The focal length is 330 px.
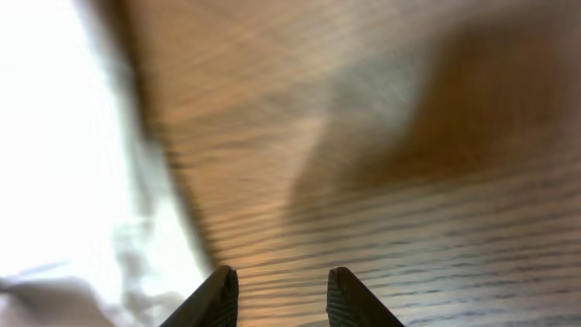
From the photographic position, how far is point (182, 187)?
147 millimetres

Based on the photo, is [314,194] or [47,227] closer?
[314,194]

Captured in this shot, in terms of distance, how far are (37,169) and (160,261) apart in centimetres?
9.3

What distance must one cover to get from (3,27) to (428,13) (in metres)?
0.192

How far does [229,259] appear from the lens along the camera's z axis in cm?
15.0

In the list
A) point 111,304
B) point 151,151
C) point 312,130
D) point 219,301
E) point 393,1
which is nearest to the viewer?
point 219,301

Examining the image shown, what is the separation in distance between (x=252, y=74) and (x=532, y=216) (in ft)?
0.329

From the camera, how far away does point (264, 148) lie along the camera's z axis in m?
0.126

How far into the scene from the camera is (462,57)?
0.307 feet

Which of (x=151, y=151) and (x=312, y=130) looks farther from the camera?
(x=151, y=151)

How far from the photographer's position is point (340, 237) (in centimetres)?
12.5

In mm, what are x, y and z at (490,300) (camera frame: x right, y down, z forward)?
(67, 46, 111)

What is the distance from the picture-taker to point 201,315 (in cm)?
6.4

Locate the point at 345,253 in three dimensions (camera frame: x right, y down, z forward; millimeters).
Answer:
(21, 34, 127)

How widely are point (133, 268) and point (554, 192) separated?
0.188 metres

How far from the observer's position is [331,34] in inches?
4.12

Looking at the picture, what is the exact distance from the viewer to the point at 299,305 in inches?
5.62

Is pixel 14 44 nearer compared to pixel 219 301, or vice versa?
pixel 219 301

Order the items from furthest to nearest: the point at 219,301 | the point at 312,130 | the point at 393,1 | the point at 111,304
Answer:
1. the point at 111,304
2. the point at 312,130
3. the point at 393,1
4. the point at 219,301

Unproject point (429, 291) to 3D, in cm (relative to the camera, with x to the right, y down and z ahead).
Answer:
(4.9, 4.6, 11.8)

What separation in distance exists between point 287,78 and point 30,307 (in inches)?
9.82

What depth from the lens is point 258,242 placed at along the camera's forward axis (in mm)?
141

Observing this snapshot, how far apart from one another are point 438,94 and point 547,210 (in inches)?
1.82
